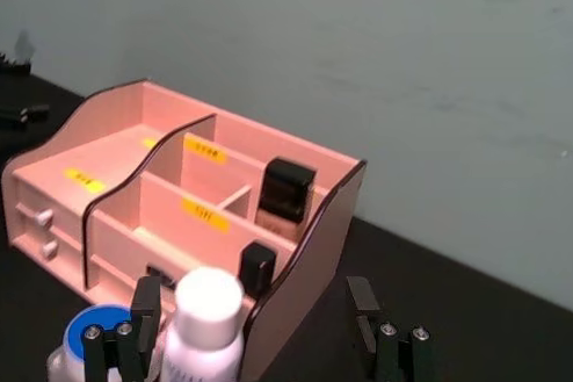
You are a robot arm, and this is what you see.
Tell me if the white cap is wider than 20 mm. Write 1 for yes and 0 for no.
1

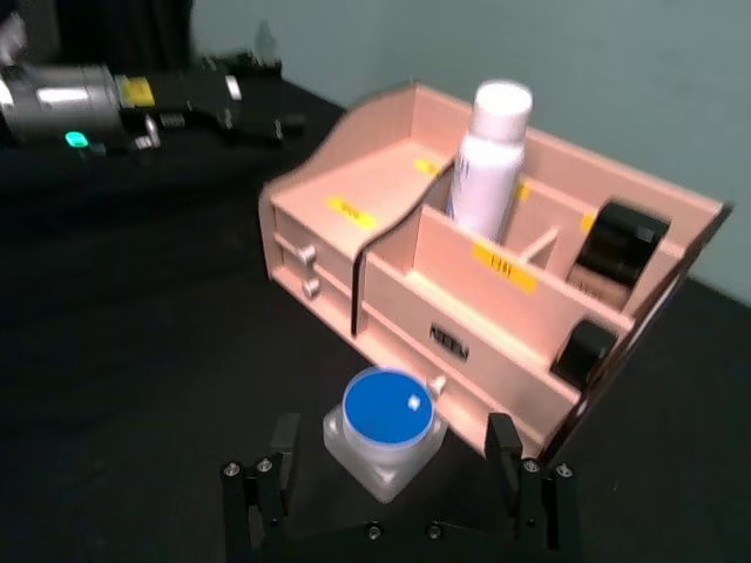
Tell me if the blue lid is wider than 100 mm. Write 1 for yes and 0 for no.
0

